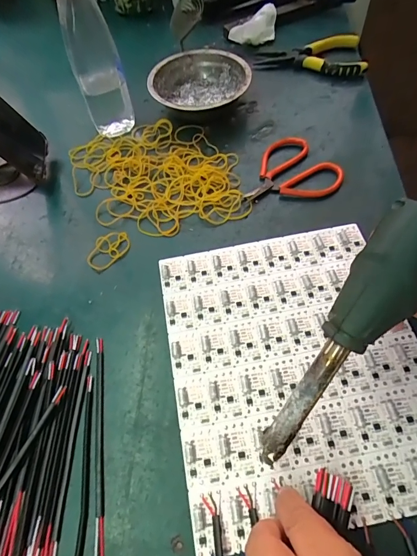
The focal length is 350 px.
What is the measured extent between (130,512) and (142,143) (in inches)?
14.79

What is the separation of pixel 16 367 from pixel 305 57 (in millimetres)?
491

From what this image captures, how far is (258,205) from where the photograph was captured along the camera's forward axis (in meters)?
0.377

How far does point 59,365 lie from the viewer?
0.962 feet

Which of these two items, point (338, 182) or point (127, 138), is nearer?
point (338, 182)

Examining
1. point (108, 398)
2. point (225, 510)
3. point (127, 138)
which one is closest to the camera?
point (225, 510)

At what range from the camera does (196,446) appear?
0.261m

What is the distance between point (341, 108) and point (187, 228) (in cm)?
25.6

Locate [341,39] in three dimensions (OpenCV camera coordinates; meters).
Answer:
(0.175, -0.314, 0.459)

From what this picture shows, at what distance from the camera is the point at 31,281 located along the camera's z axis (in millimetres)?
344

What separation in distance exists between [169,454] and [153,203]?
0.809 ft

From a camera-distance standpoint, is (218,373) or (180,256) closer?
(218,373)

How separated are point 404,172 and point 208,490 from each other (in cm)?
92.3

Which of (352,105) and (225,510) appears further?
(352,105)

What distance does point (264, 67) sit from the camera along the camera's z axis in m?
0.473

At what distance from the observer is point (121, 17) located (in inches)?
22.40

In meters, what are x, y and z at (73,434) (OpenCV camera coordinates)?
(-0.105, 0.122, 0.271)

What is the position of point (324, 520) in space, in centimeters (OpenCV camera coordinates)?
(6.4, 13.4, 19.2)

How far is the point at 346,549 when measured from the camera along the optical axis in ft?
0.578

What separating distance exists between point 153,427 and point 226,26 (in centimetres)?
52.7

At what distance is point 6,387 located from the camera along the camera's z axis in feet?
0.957

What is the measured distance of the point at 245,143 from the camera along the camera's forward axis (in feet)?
1.386

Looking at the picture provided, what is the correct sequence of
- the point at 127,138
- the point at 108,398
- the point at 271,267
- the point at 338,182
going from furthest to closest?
1. the point at 127,138
2. the point at 338,182
3. the point at 271,267
4. the point at 108,398
